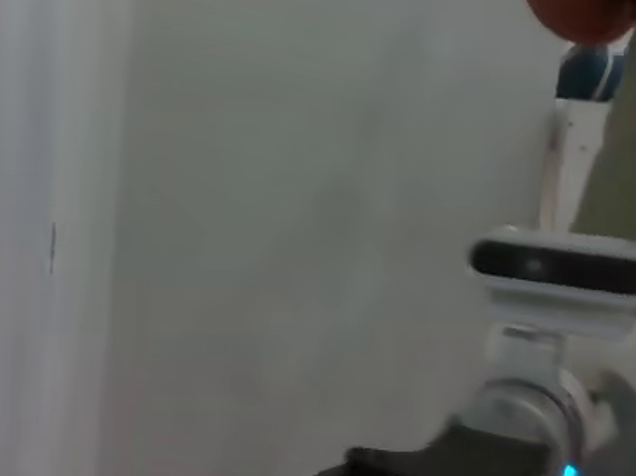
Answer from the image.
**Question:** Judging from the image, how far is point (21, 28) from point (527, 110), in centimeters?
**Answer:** Estimated: 88.7 cm.

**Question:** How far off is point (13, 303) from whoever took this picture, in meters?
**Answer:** 1.141 m, roughly.

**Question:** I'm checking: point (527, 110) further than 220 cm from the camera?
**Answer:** No.

